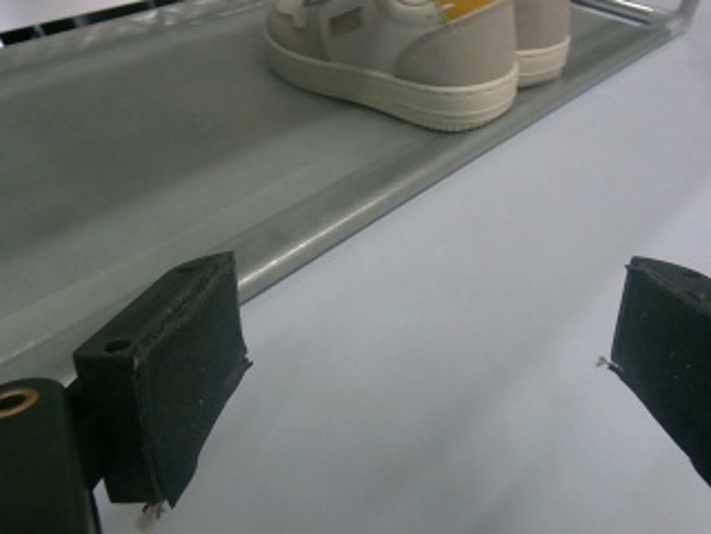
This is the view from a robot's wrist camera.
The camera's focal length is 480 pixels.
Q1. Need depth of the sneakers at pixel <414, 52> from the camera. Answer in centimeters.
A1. It's about 21.7 centimeters away.

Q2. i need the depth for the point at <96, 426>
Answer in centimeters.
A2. The point at <96, 426> sits about 6.8 centimeters away.

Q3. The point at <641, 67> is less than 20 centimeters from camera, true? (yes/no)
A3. no

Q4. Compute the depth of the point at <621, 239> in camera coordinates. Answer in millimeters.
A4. It's roughly 187 millimeters from the lens.

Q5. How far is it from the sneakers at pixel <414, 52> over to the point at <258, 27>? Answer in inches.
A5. I get 6.9 inches.

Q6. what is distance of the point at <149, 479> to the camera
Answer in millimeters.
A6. Roughly 71 millimeters.

